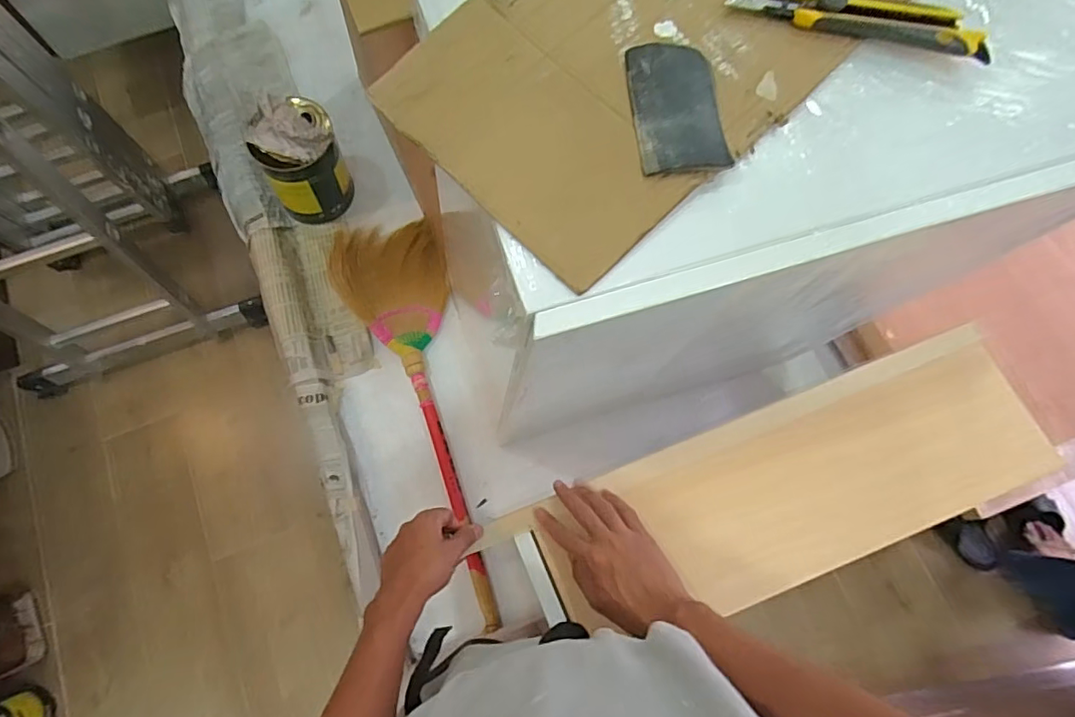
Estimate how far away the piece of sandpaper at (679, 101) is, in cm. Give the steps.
Edge pixels: (666, 43), (689, 173)
Physical size ≈ 10.3 cm
Apparent size = sqrt((689 - 666)^2 + (173 - 43)^2) = 132 px
Focal length ≈ 550 px
Depth = focal length * physical size / apparent size = 550 * 10.3 / 132 = 42.9 cm
